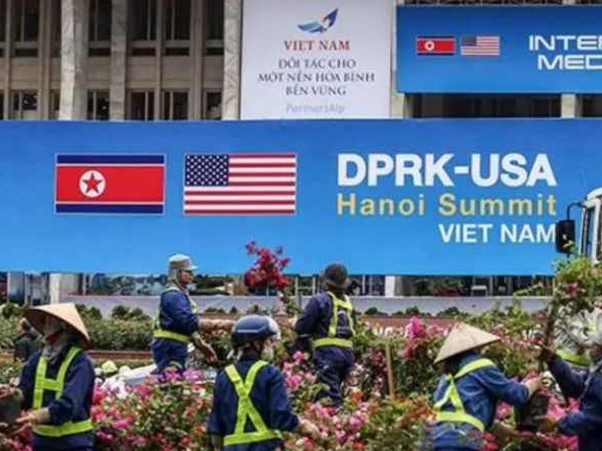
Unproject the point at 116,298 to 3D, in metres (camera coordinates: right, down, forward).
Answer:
(-4.77, 1.89, 50.23)

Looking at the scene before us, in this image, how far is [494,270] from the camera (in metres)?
47.1

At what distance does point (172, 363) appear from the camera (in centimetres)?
1669

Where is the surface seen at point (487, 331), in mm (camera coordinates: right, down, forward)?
(1359, 776, 14111)

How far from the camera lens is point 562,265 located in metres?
14.6

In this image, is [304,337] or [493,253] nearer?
[304,337]

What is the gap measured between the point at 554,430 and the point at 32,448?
11.2 ft

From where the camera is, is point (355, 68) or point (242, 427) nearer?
point (242, 427)

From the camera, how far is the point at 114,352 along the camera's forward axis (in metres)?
44.2

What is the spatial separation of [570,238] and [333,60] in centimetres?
3353

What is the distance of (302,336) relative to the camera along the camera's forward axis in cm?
1752

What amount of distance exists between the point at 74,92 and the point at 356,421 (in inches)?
2100

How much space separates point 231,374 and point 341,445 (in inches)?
33.7

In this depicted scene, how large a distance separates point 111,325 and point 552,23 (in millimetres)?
17781

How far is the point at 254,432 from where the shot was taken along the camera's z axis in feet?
39.6

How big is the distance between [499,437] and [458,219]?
34433 mm

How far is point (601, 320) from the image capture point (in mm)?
15925

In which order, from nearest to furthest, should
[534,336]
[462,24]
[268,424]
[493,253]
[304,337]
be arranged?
[268,424], [534,336], [304,337], [493,253], [462,24]

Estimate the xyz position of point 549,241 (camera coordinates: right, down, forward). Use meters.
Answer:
(5.98, 0.39, 46.64)

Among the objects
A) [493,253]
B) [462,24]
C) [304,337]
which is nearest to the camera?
[304,337]

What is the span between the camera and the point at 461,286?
5118cm

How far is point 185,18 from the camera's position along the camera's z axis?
69.4 metres
